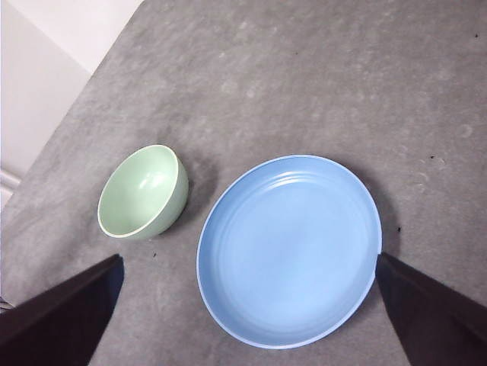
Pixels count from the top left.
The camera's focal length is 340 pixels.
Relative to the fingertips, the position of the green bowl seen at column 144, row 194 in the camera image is higher.
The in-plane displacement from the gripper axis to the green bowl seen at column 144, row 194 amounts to 160 mm left and 136 mm down.
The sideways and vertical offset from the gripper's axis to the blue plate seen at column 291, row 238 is 44 mm right and 114 mm down.
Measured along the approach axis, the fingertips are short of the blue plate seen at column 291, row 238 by 212 mm.
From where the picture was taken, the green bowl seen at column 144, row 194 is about 524 mm away.
